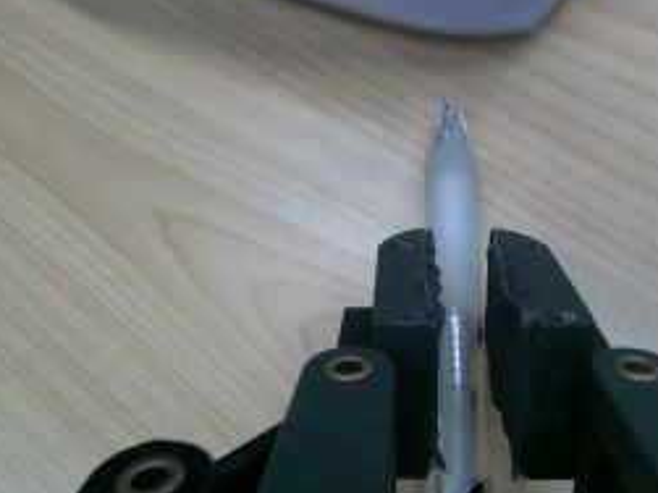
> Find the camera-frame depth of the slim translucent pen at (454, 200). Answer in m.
0.108 meters
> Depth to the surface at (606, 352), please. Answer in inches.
2.7 inches
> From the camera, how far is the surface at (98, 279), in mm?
141 millimeters
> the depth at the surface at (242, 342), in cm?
12.6 centimeters
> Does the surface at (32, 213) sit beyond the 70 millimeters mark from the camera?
Yep
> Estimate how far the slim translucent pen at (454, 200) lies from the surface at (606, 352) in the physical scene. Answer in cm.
4.6 centimeters
